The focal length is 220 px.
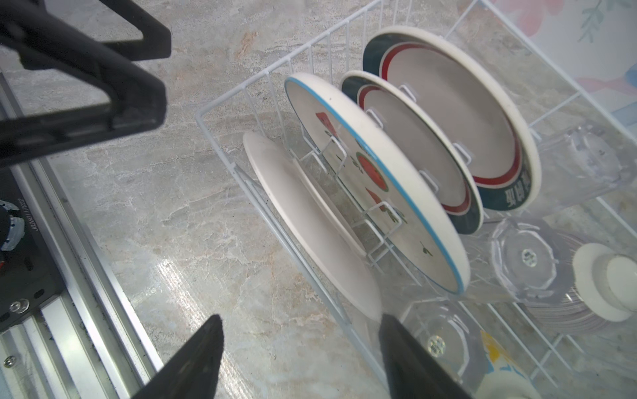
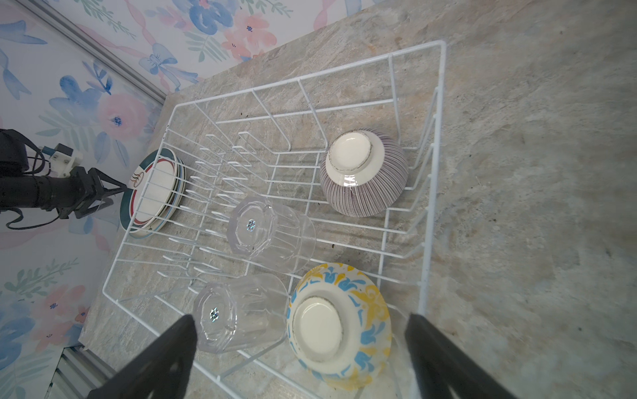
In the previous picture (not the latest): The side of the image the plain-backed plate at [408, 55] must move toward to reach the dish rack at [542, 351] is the right.
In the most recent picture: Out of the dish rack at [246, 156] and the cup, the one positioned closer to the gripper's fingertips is the cup.
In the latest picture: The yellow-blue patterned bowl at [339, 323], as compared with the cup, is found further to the right in the image.
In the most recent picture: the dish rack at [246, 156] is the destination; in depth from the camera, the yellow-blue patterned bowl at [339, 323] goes farther
